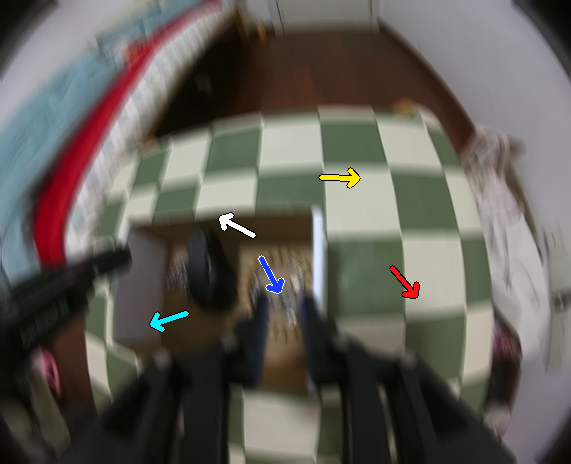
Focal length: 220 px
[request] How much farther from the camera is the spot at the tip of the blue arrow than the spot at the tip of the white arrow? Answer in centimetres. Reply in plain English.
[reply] The spot at the tip of the blue arrow is 3.8 cm farther back.
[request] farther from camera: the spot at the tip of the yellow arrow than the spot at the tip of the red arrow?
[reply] yes
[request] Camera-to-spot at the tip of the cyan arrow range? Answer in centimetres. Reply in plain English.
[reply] The depth is 19.0 cm.
